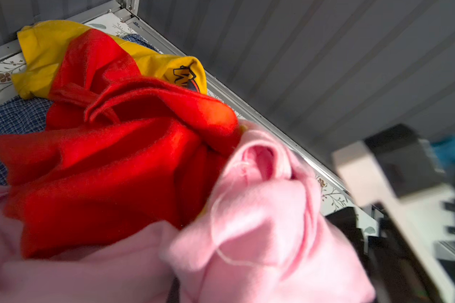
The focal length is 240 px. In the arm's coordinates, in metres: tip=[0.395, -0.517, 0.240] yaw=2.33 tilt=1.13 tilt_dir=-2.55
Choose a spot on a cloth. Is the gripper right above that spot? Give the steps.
Cloth: pixel (44, 38)
Spot straight below the gripper: (197, 277)
Gap right in the image ≈ -0.175 m
Gap up in the image ≈ 0.308 m
Image right, in the arm's axes = (cos(yaw), sin(yaw)) = (cos(2.33), sin(2.33)) = (-0.688, 0.725)
Image up, in the arm's axes = (-sin(yaw), cos(yaw)) = (-0.725, -0.688)
Move = gap right · image right + gap up · image up = -0.175 · (-0.688, 0.725) + 0.308 · (-0.725, -0.688) = (-0.103, -0.339) m
New position = tip + move = (0.395, -0.517) + (-0.103, -0.339) = (0.292, -0.856) m
Length of the move = √((-0.103)² + (-0.339)²) = 0.354 m
Lined up (within 0.02 m)? 0.354 ≥ 0.02, so no
